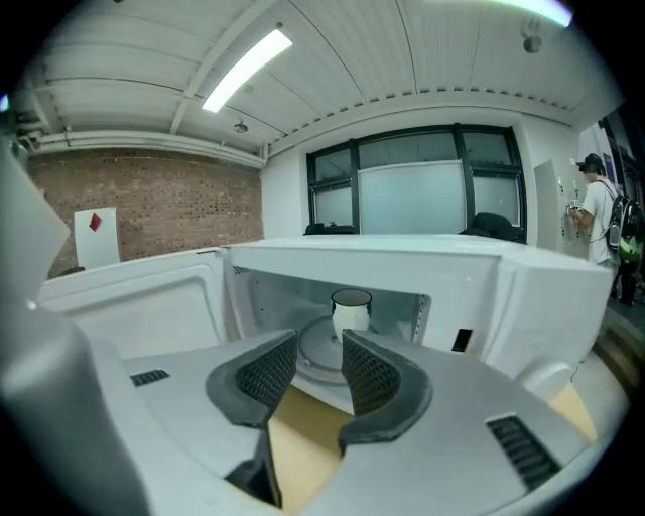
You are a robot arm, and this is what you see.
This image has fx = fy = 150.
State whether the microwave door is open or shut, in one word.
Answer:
Open
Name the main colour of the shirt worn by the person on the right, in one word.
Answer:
White
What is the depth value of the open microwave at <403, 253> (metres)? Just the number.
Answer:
0.12
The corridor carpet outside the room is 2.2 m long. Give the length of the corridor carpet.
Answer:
2.2 m
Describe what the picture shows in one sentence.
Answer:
A gripper reaches towards a white mug with a dark rim inside a white microwave, in a room with a brick wall, dark-framed windows and a person standing on the right.
